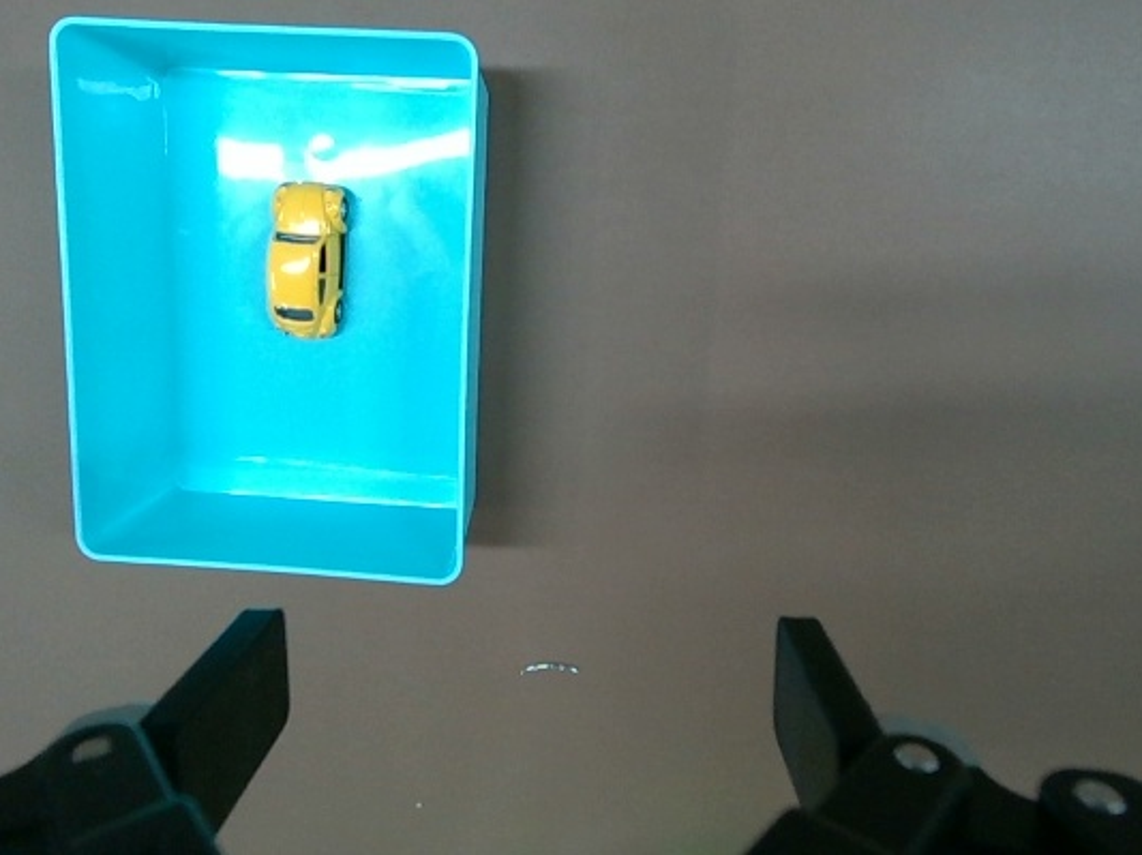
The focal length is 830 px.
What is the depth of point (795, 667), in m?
0.135
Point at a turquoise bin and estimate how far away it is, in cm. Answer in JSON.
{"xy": [110, 288], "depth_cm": 51.4}
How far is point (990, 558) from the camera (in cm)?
59.7
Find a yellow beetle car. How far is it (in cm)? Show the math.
Position in the image: (309, 262)
Edge pixels: (301, 337), (310, 183)
Size in pixels = √((310 − 301)² + (337 − 183)²) = 154 px
Actual size ≈ 10.2 cm
Depth = focal length × actual size / size in pixels = 830 × 10.2 / 154 = 55.0 cm
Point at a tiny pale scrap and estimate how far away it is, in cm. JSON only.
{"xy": [553, 667], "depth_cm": 62.2}
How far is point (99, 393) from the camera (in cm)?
50.9
